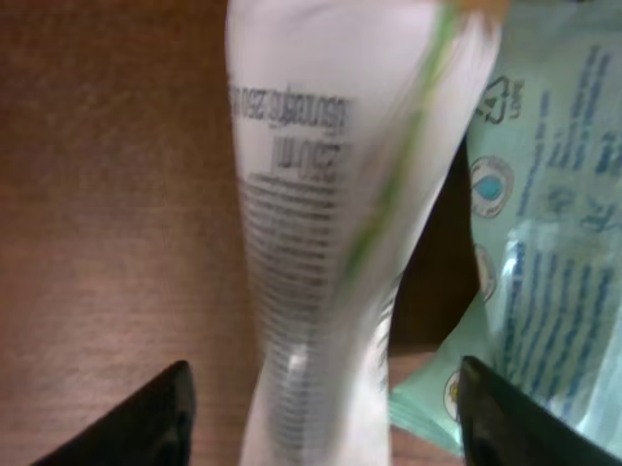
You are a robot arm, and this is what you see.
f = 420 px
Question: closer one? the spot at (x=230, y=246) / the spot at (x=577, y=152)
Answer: The spot at (x=577, y=152).

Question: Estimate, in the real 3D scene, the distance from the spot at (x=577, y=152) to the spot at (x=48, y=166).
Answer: 14.2 cm.

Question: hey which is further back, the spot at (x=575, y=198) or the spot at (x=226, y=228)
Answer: The spot at (x=226, y=228).

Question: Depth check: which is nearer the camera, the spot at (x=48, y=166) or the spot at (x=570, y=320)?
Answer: The spot at (x=570, y=320).

